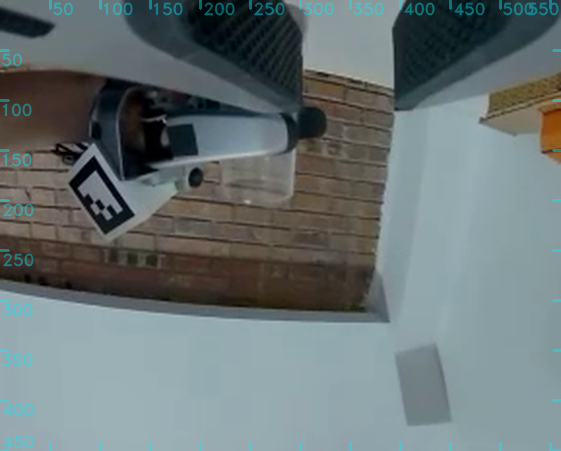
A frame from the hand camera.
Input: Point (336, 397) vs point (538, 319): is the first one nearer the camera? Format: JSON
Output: {"answer": false}
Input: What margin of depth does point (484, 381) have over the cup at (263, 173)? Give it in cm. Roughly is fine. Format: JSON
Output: {"answer_cm": 30}
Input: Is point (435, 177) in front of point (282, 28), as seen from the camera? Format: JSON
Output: {"answer": false}
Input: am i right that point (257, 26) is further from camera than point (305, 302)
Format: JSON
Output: {"answer": false}
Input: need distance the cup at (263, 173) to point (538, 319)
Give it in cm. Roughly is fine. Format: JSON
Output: {"answer_cm": 58}
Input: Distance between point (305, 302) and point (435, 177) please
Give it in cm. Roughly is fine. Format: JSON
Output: {"answer_cm": 56}
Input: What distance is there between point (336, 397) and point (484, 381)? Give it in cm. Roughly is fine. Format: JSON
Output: {"answer_cm": 45}
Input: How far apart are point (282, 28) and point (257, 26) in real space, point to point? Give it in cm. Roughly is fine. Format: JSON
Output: {"answer_cm": 2}
